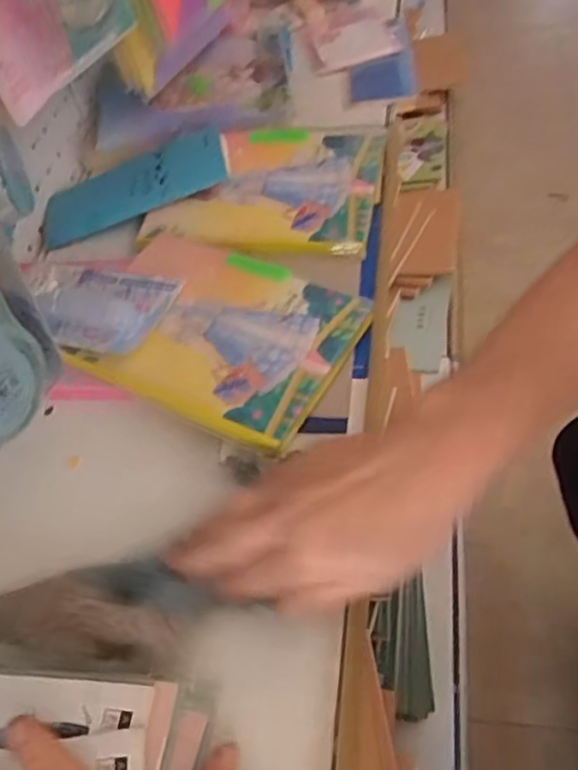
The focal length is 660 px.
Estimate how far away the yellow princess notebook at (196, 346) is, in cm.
43.9
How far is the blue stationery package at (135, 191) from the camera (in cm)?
54.5
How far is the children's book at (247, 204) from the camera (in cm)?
53.1
